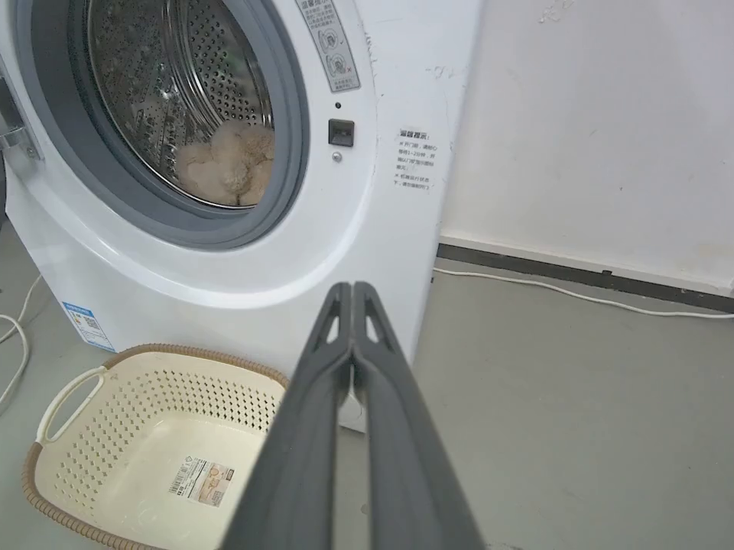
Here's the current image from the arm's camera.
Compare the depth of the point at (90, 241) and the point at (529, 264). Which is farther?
The point at (529, 264).

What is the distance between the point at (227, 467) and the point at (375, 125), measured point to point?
52.6 cm.

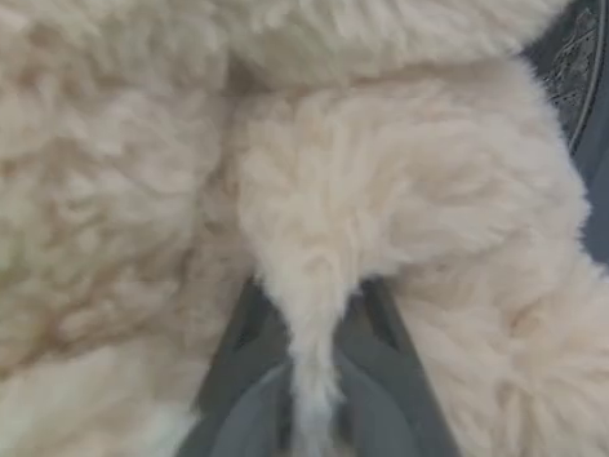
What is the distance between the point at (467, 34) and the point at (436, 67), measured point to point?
0.7 cm.

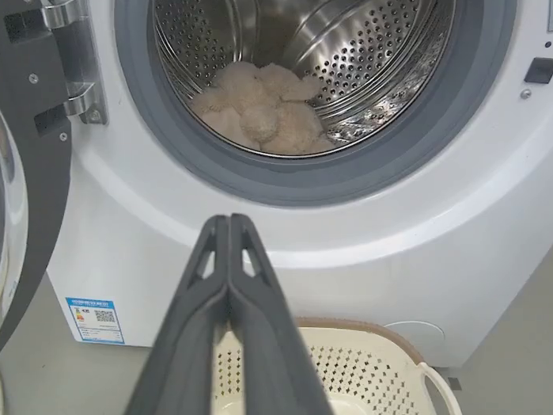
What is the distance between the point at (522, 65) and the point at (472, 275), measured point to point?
24.7 cm.

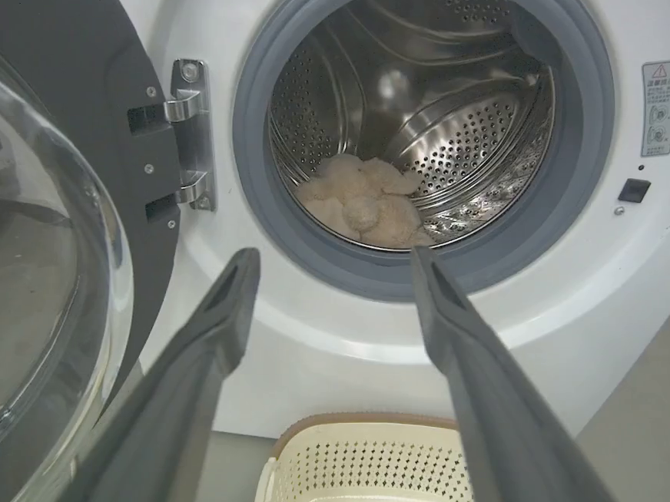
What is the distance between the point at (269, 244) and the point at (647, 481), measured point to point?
72.2 cm.

